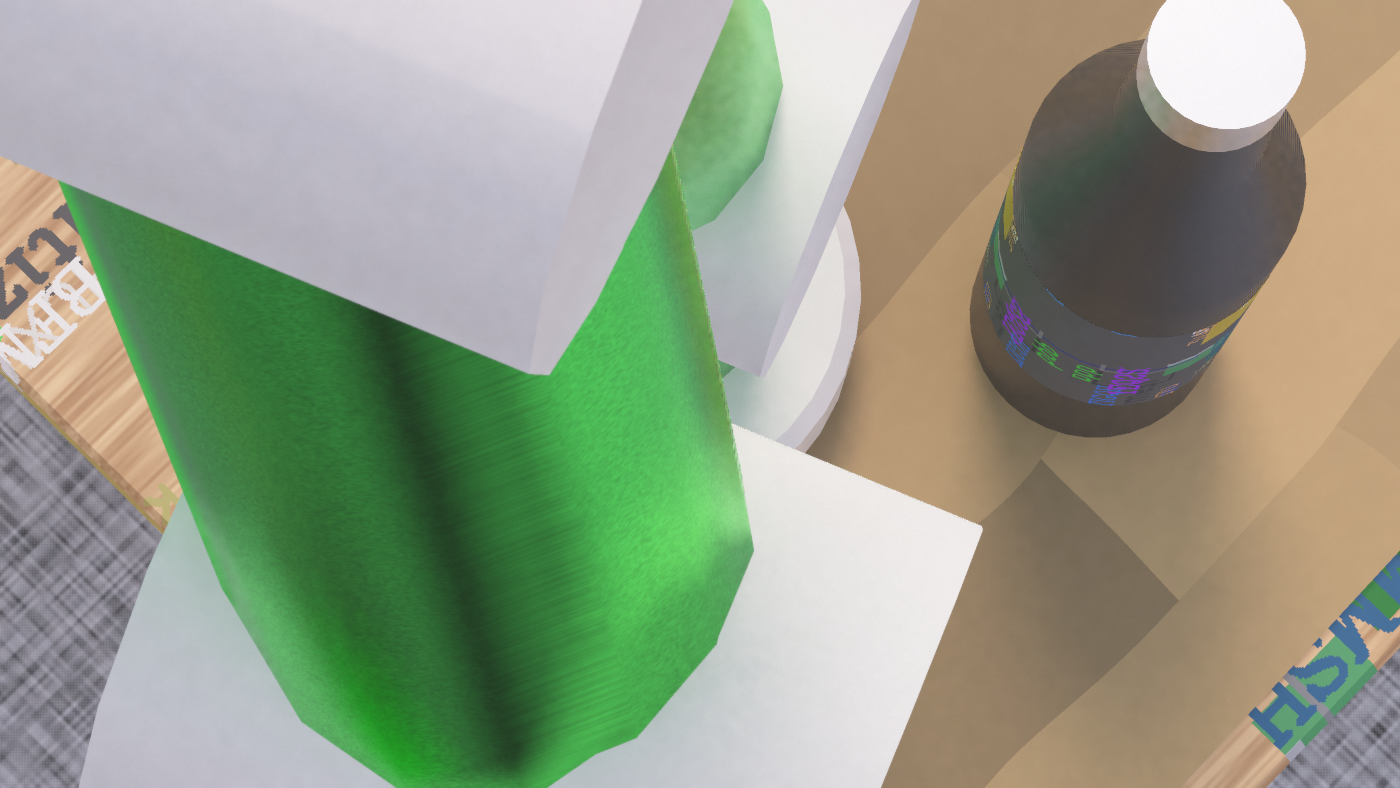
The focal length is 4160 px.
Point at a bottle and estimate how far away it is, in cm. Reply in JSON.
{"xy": [1143, 218], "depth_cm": 84.2}
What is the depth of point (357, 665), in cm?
47.3
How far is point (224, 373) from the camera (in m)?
0.431
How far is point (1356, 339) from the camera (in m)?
1.011
